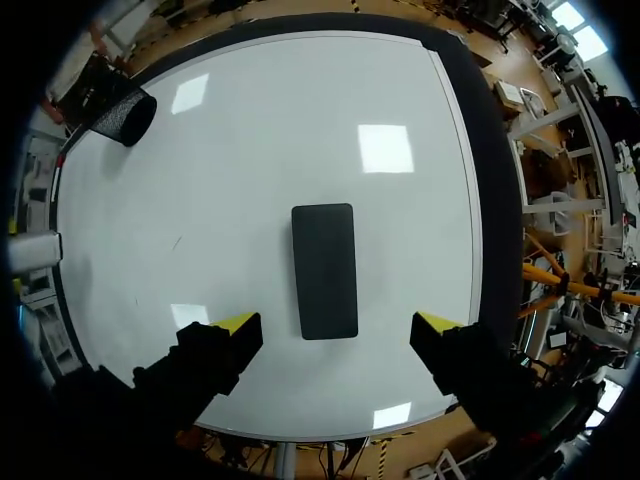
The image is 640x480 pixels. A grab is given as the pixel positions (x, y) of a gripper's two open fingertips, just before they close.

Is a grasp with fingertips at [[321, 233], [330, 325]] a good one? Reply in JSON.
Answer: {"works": false, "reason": "finger_hits_object"}

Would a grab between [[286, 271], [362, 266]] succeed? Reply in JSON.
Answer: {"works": true}

